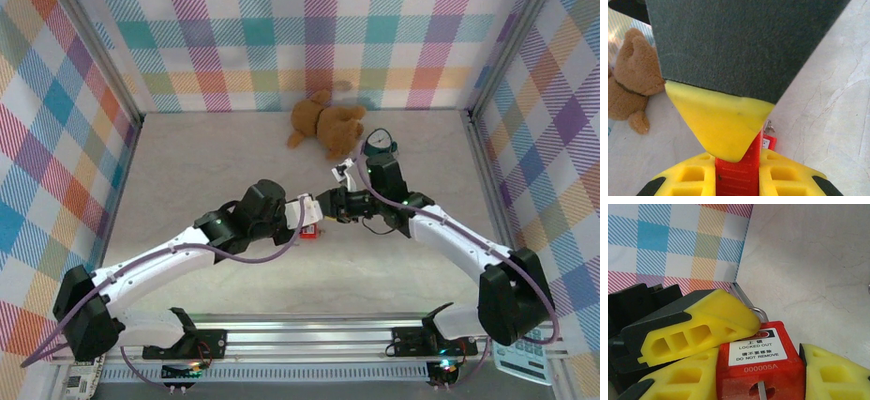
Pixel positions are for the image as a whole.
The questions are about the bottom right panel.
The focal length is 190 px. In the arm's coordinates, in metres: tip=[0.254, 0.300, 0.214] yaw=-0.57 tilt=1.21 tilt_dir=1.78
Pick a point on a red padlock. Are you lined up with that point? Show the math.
Red padlock: pixel (763, 374)
Spot straight below the gripper: (759, 357)
Error right in the image ≈ 0.016 m
Error up in the image ≈ -0.005 m
Image right, in the arm's axes = (cos(yaw), sin(yaw)) = (cos(-0.57), sin(-0.57)) = (0.842, -0.540)
Image up, in the arm's axes = (-sin(yaw), cos(yaw)) = (0.540, 0.842)
Move = error right × image right + error up × image up = 0.016 × (0.842, -0.540) + (-0.005) × (0.540, 0.842) = (0.011, -0.013) m
Target = tip + move = (0.254, 0.300) + (0.011, -0.013) = (0.265, 0.287) m
Length of the move = √(0.011² + (-0.013)²) = 0.017 m
Lined up (within 0.02 m)? 0.017 < 0.02, so yes
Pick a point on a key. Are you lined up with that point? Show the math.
Key: pixel (762, 391)
Spot straight below the gripper: (759, 357)
Error right in the image ≈ 0.014 m
Error up in the image ≈ -0.012 m
Image right, in the arm's axes = (cos(yaw), sin(yaw)) = (cos(-0.57), sin(-0.57)) = (0.842, -0.540)
Image up, in the arm's axes = (-sin(yaw), cos(yaw)) = (0.540, 0.842)
Move = error right × image right + error up × image up = 0.014 × (0.842, -0.540) + (-0.012) × (0.540, 0.842) = (0.005, -0.018) m
Target = tip + move = (0.254, 0.300) + (0.005, -0.018) = (0.259, 0.282) m
Length of the move = √(0.005² + (-0.018)²) = 0.019 m
Lined up (within 0.02 m)? 0.019 < 0.02, so yes
